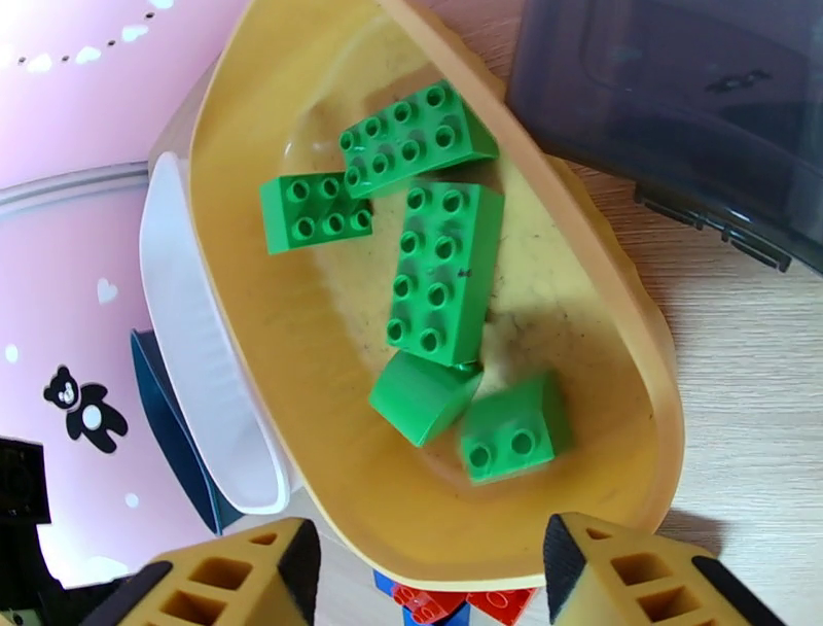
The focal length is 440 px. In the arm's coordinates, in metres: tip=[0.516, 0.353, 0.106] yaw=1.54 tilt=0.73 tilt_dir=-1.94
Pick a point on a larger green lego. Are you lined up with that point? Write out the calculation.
Larger green lego: pixel (443, 279)
Going straight down, the gripper lands at: (560, 429)
Gap right in the image ≈ -0.045 m
Gap up in the image ≈ 0.048 m
Image right, in the arm's axes = (cos(yaw), sin(yaw)) = (cos(1.54), sin(1.54)) = (0.031, 1.000)
Image up, in the arm's axes = (-sin(yaw), cos(yaw)) = (-1.000, 0.031)
Move = gap right · image right + gap up · image up = -0.045 · (0.031, 1.000) + 0.048 · (-1.000, 0.031) = (-0.049, -0.044) m
Target = tip + move = (0.516, 0.353) + (-0.049, -0.044) = (0.467, 0.309) m
Distance to move = √((-0.049)² + (-0.044)²) = 0.066 m
Lined up (within 0.02 m)? 0.066 ≥ 0.02, so no
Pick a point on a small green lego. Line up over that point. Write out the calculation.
Small green lego: pixel (310, 209)
Going straight down, the gripper lands at: (560, 429)
Gap right in the image ≈ -0.108 m
Gap up in the image ≈ 0.074 m
Image right, in the arm's axes = (cos(yaw), sin(yaw)) = (cos(1.54), sin(1.54)) = (0.031, 1.000)
Image up, in the arm's axes = (-sin(yaw), cos(yaw)) = (-1.000, 0.031)
Move = gap right · image right + gap up · image up = -0.108 · (0.031, 1.000) + 0.074 · (-1.000, 0.031) = (-0.077, -0.106) m
Target = tip + move = (0.516, 0.353) + (-0.077, -0.106) = (0.439, 0.247) m
Distance to move = √((-0.077)² + (-0.106)²) = 0.131 m
Already lined up (within 0.02 m)? 0.131 ≥ 0.02, so no
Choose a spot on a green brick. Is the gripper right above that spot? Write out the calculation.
Green brick: pixel (430, 131)
Going straight down, the gripper lands at: (560, 429)
Gap right in the image ≈ -0.054 m
Gap up in the image ≈ 0.101 m
Image right, in the arm's axes = (cos(yaw), sin(yaw)) = (cos(1.54), sin(1.54)) = (0.031, 1.000)
Image up, in the arm's axes = (-sin(yaw), cos(yaw)) = (-1.000, 0.031)
Move = gap right · image right + gap up · image up = -0.054 · (0.031, 1.000) + 0.101 · (-1.000, 0.031) = (-0.103, -0.051) m
Target = tip + move = (0.516, 0.353) + (-0.103, -0.051) = (0.413, 0.302) m
Distance to move = √((-0.103)² + (-0.051)²) = 0.115 m
Lined up (within 0.02 m)? 0.115 ≥ 0.02, so no
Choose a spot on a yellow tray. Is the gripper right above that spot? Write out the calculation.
Yellow tray: pixel (307, 68)
Going straight down, the gripper lands at: (560, 429)
Gap right in the image ≈ -0.141 m
Gap up in the image ≈ 0.153 m
Image right, in the arm's axes = (cos(yaw), sin(yaw)) = (cos(1.54), sin(1.54)) = (0.031, 1.000)
Image up, in the arm's axes = (-sin(yaw), cos(yaw)) = (-1.000, 0.031)
Move = gap right · image right + gap up · image up = -0.141 · (0.031, 1.000) + 0.153 · (-1.000, 0.031) = (-0.157, -0.136) m
Target = tip + move = (0.516, 0.353) + (-0.157, -0.136) = (0.359, 0.217) m
Distance to move = √((-0.157)² + (-0.136)²) = 0.208 m
Lined up (within 0.02 m)? 0.208 ≥ 0.02, so no
